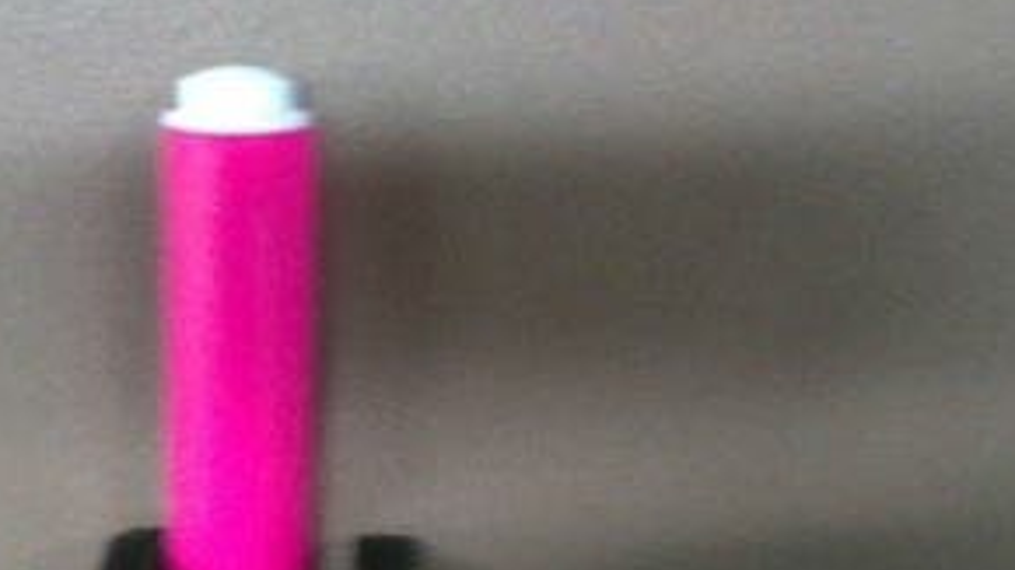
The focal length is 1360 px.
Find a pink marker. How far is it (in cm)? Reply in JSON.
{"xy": [236, 131], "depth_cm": 13.8}
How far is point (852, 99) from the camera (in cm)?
14.7
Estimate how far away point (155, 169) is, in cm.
15.2
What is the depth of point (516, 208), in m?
0.150
